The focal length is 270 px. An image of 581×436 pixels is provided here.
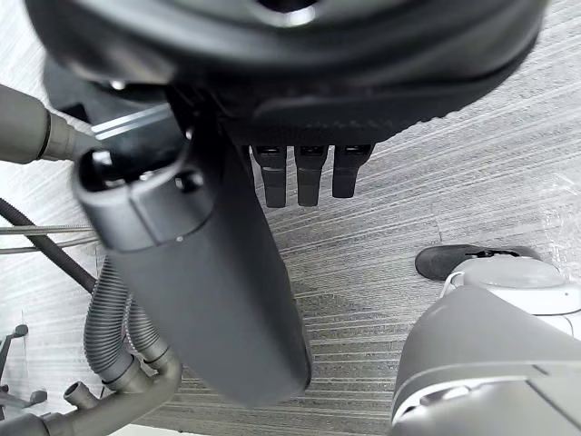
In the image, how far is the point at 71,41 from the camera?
0.04 metres

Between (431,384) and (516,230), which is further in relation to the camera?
(516,230)

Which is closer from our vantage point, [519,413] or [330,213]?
[519,413]

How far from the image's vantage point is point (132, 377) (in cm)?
36.7

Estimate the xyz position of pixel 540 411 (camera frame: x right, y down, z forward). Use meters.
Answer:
(0.110, 0.085, 0.117)

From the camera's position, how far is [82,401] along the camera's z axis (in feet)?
1.09

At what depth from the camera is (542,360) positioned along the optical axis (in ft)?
0.47

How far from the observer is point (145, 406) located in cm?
37.6

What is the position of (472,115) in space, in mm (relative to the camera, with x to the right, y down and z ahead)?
(341, -200, 521)

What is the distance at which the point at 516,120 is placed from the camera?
0.49m

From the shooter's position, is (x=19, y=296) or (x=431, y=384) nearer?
(x=431, y=384)

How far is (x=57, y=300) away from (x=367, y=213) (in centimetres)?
131.0

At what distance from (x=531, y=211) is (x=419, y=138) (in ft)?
0.78

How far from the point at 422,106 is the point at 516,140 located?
58.7 cm

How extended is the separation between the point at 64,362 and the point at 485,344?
4.853 feet

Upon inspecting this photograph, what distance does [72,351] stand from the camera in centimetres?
106.2

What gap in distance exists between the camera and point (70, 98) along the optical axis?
4.8 centimetres

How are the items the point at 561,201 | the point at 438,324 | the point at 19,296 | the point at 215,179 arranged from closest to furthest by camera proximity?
the point at 215,179 → the point at 438,324 → the point at 561,201 → the point at 19,296

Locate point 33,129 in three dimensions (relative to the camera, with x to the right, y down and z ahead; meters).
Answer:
(-0.285, -0.099, 0.293)

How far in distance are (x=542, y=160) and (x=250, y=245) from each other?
24.17 inches

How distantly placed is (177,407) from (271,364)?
0.98 meters

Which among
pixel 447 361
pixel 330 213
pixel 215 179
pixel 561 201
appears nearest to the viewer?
pixel 215 179

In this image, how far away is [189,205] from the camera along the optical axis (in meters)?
0.05
